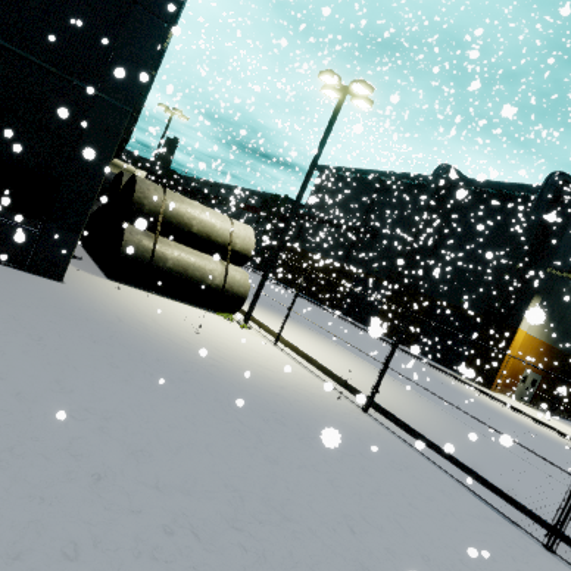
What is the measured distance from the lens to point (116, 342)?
31.9ft

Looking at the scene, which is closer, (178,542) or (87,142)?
(178,542)

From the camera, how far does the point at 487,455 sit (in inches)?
567

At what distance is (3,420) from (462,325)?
129ft

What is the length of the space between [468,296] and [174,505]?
126ft

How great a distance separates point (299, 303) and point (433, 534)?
35.4 metres

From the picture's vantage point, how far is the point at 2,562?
11.4ft

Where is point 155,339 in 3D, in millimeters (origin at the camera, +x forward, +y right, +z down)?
(11215, -3192, 1296)

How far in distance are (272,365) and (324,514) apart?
745 centimetres

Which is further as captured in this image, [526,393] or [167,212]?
[526,393]

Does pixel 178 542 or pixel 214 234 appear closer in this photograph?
pixel 178 542

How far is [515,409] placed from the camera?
32305mm

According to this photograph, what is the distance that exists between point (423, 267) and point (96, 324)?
3754 cm

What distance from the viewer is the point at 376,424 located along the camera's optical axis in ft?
41.8

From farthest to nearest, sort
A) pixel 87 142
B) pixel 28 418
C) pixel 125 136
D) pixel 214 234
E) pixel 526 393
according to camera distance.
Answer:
1. pixel 526 393
2. pixel 214 234
3. pixel 125 136
4. pixel 87 142
5. pixel 28 418

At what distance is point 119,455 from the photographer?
5668mm

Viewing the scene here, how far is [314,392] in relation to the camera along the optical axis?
519 inches

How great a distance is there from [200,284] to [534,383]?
33.5 meters

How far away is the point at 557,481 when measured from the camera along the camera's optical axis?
1509cm

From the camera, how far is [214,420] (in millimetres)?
8078

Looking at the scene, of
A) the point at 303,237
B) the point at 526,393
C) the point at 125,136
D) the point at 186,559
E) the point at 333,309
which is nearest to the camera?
the point at 186,559

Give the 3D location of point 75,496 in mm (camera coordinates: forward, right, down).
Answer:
(4594, -2104, 2103)

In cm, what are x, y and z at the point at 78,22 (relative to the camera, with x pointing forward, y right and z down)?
(1081, -507, -643)
